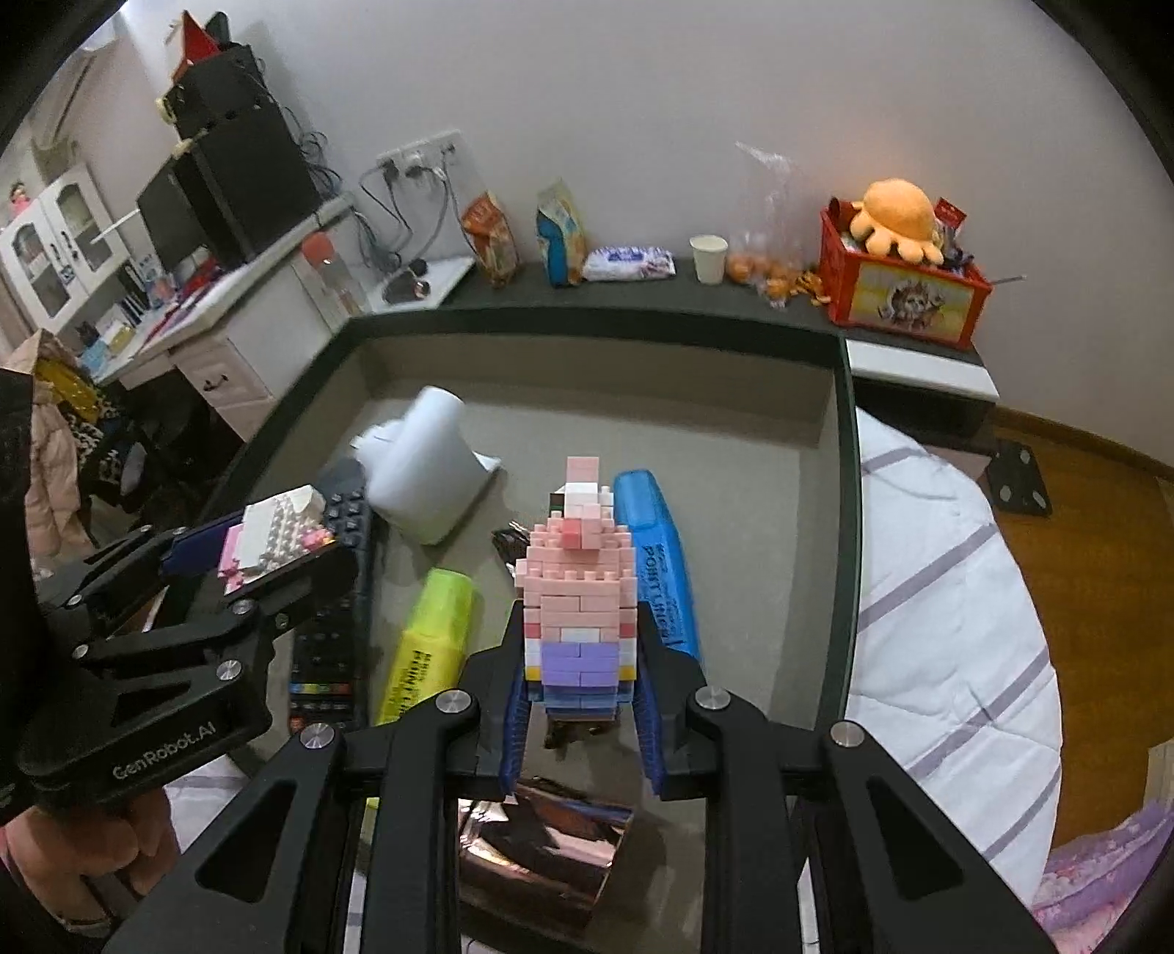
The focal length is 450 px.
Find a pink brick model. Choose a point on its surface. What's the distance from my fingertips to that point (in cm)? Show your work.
Where the fingertips would meet: pixel (582, 628), depth ~ 12.9 cm
Pink brick model: pixel (577, 574), depth ~ 9.4 cm
Forward = object depth - fingertip depth = 9.4 - 12.9 = -3.5 cm
Right of the fingertips ~ -0.1 cm
Down from the fingertips ~ -2.2 cm
Total distance = sqrt(forward**2 + right**2 + down**2) = sqrt((-3.5)**2 + (-0.1)**2 + (-2.2)**2) = 4.1 cm
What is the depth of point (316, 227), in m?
0.82
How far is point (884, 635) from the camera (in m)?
0.14
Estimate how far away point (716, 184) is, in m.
0.73
